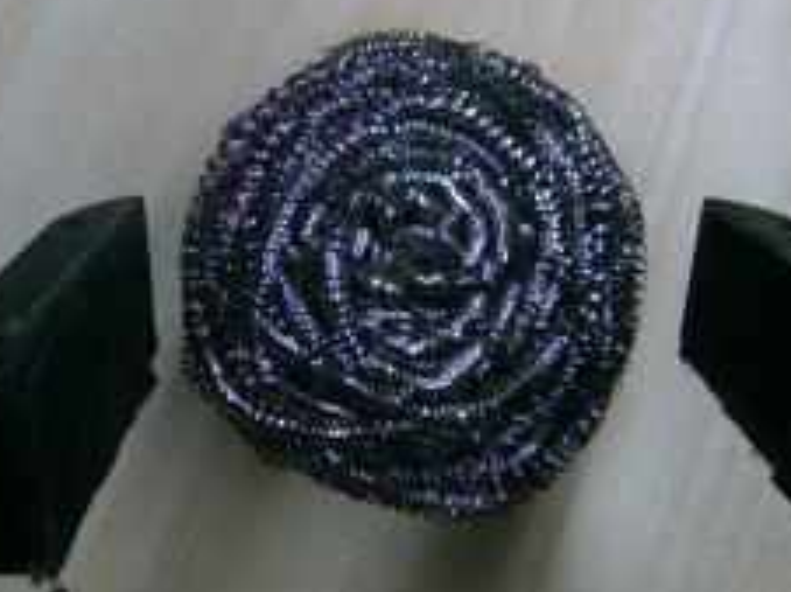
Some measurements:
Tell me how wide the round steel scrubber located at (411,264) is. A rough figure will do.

5 cm

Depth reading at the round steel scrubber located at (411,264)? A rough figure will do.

8 cm

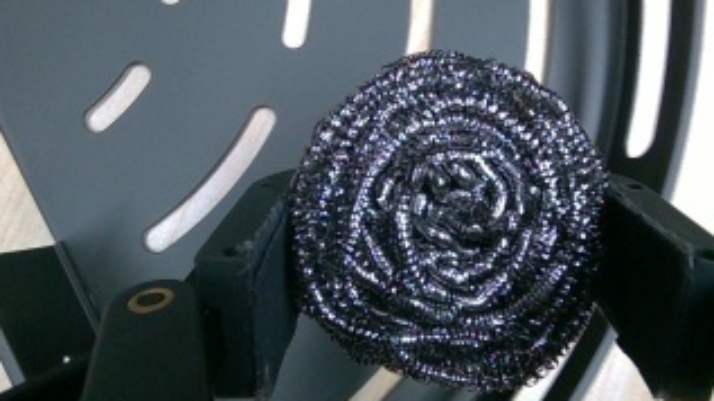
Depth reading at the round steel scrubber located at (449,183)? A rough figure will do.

8 cm

